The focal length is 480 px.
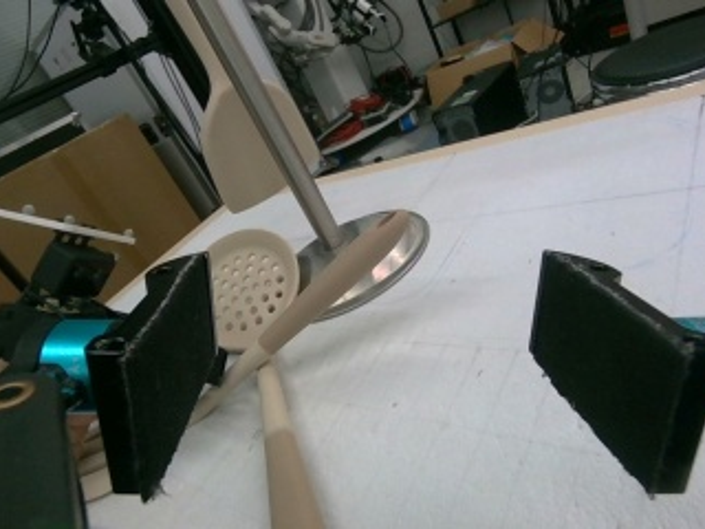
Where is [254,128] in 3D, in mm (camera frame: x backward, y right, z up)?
(-374, -78, 107)

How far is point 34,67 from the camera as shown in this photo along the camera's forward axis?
2.55 meters

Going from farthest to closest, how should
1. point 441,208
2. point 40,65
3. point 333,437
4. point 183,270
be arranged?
1. point 40,65
2. point 441,208
3. point 333,437
4. point 183,270

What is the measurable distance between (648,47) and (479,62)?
1576 millimetres

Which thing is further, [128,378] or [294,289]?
[294,289]

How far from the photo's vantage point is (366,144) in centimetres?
313.5

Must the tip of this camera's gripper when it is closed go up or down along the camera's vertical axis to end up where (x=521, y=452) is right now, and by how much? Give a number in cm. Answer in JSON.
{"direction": "down", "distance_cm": 6.7}

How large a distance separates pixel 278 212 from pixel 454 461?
0.45m

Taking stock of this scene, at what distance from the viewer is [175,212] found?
2214 mm

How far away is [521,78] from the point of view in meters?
1.72

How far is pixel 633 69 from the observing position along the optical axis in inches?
40.50

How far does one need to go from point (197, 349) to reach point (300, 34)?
3.10 m

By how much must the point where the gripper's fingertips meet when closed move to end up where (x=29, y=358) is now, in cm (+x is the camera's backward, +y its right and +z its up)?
(4.1, -5.3, -0.8)

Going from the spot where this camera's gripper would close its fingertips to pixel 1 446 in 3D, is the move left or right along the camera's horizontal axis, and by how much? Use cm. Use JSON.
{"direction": "left", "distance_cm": 4.1}

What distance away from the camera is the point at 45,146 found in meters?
2.03

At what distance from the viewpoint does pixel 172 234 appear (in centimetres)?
220.0

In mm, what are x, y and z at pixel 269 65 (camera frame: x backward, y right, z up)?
(-2627, -462, 1107)

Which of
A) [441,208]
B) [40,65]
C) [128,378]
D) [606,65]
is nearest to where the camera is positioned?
[128,378]

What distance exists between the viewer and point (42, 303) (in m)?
0.27

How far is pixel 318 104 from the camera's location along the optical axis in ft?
10.95

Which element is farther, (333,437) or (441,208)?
(441,208)

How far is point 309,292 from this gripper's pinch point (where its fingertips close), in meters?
0.16

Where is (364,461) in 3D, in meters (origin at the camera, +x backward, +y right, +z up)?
(-0.220, 0.005, -0.091)

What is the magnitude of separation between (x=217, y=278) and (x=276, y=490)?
0.728 feet

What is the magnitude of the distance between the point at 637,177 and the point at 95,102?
8.604ft

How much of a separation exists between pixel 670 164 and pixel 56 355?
1.129ft

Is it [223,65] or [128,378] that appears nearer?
[128,378]
